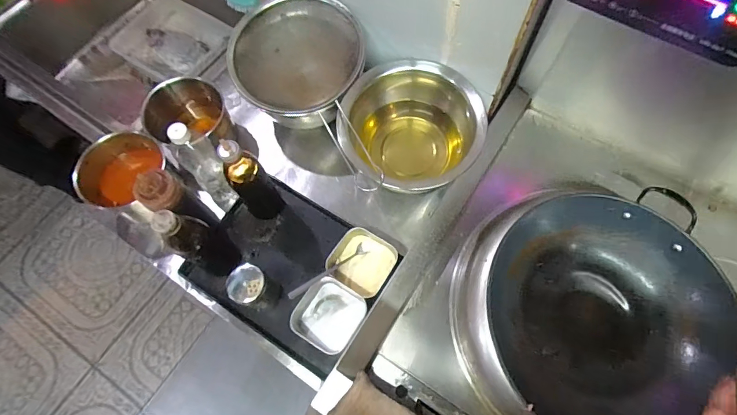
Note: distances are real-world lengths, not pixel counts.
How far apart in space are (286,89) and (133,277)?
111.7 centimetres

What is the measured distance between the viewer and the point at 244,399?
4.901ft

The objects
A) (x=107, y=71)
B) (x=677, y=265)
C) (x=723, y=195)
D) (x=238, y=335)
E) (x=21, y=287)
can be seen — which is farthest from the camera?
(x=21, y=287)

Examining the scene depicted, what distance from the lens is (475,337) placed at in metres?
0.691

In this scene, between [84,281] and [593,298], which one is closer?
[593,298]

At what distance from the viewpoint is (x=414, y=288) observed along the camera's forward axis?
0.728 m

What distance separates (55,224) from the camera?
1641 millimetres

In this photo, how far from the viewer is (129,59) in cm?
114.9

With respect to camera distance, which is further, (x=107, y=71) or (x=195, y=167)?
(x=107, y=71)

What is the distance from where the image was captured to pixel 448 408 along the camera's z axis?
0.670m

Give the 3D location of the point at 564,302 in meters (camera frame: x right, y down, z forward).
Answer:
(0.332, 0.159, 0.687)

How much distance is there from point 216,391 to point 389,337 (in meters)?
1.033

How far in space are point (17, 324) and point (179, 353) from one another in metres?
0.544

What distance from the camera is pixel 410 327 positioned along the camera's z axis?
2.382 ft

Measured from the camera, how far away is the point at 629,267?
0.680m

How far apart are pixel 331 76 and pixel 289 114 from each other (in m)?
0.113

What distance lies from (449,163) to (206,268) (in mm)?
525

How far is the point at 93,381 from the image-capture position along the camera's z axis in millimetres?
1432

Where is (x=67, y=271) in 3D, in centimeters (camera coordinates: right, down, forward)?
(-106.4, 22.4, 149.9)

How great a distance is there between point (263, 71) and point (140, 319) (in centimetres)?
113.2

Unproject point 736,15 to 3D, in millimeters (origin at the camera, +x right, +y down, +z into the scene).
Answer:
(462, -240, 491)

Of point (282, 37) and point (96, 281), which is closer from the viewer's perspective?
point (282, 37)

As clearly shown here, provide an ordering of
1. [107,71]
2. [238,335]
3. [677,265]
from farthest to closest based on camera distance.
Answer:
[238,335] → [107,71] → [677,265]
